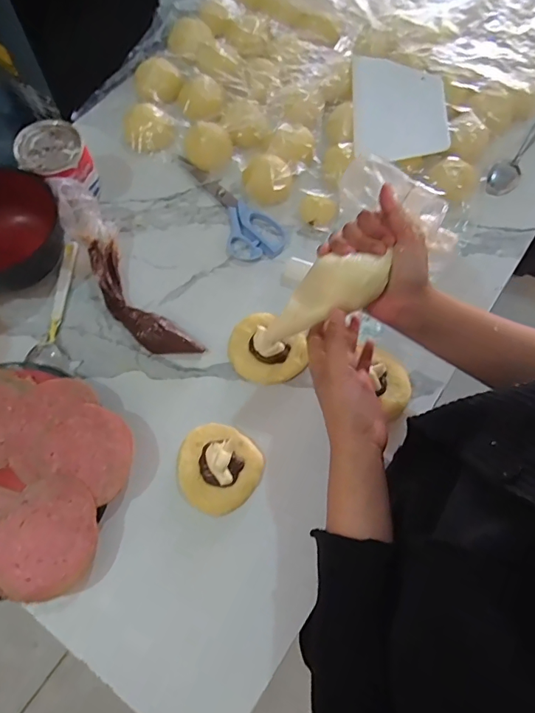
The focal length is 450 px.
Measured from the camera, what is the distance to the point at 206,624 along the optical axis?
434 mm

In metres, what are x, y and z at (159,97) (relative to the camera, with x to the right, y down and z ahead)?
(-0.145, -0.350, 0.602)

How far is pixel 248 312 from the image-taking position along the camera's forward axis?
0.54 metres

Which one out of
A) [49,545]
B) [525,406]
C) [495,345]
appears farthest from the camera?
[49,545]

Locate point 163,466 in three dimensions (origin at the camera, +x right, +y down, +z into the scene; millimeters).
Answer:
(-108, 114, 472)

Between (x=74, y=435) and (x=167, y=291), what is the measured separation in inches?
7.54

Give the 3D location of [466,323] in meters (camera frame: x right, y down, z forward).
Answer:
(0.164, -0.028, 0.372)

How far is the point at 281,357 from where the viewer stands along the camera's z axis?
0.50 meters

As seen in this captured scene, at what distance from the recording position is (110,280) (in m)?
0.51

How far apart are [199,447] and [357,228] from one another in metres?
0.26

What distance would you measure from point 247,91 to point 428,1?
1.118 feet

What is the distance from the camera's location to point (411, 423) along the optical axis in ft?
1.17

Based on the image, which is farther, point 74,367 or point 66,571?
point 74,367

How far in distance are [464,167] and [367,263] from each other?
332 millimetres

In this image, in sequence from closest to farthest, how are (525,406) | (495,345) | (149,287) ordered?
1. (525,406)
2. (495,345)
3. (149,287)

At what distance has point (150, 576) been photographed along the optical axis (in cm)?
44.3

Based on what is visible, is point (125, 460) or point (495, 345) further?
point (125, 460)

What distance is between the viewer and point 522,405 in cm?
26.6

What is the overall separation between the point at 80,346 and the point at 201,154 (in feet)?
0.93

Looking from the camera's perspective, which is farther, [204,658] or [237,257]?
[237,257]

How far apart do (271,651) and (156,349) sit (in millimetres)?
320

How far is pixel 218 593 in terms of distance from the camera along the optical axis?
0.45 metres

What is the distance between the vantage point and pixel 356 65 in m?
0.63
